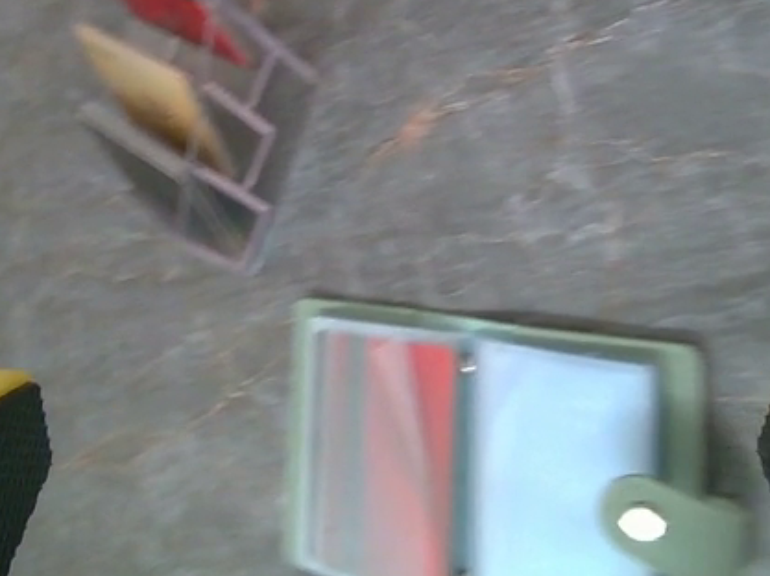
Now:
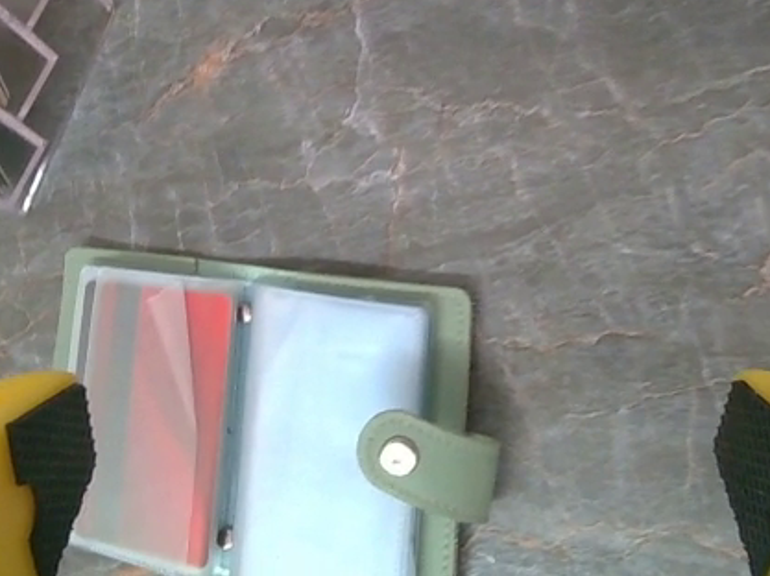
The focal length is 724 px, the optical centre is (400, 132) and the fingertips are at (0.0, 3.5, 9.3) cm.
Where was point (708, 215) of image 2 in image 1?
out of view
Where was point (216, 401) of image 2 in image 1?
[445, 448]
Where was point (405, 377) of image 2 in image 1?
[637, 436]
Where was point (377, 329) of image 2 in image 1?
[605, 386]
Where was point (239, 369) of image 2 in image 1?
[465, 418]
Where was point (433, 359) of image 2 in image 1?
[665, 417]
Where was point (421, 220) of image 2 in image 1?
[640, 274]
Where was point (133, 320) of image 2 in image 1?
[361, 367]
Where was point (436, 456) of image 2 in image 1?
[677, 523]
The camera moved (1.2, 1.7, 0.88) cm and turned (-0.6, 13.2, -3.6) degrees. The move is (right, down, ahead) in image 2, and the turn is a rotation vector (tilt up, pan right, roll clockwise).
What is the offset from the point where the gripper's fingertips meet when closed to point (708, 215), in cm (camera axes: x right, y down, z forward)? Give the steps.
Match in image 1: out of view, so can't triangulate
Depth ~ 19.5 cm
Right of the camera = (x - centre x) * depth / focal length = (708 - 400) * 19.5 / 724 = 8.3 cm
Down from the camera = (y - centre y) * depth / focal length = (215 - 132) * 19.5 / 724 = 2.2 cm
Offset = (right, down, depth) - fingertips = (8.3, 2.2, 19.5) - (0.0, 3.5, 9.3) = (8.3, -1.3, 10.2) cm
Between the fingers? no
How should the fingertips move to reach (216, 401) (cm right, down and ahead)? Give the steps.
Match in image 1: (445, 448)
Lens distortion: small
Without the rotation = (445, 448) rotated by (0.6, -13.2, 3.6) degrees = (257, 441)
Parallax in x = 257 - 216 = 41 px
Pixels from centre = 257 - 400 = -143 px
Depth = (focal length * move right - pixels from centre * move ahead) / parallax = (724 * 1.2 - (-143) * 0.88) / 41 = (868.8 - (-125.84)) / 41 = 994.64 / 41 = 24.3 cm
Right of the camera = (x - centre x) * depth / focal length = (216 - 400) * 24.3 / 724 = -6.2 cm
Down from the camera = (y - centre y) * depth / focal length = (401 - 132) * 24.3 / 724 = 9.0 cm
Offset = (right, down, depth) - fingertips = (-6.2, 9.0, 24.3) - (0.0, 3.5, 9.3) = (-6.2, 5.5, 15.0) cm
Between the fingers? no
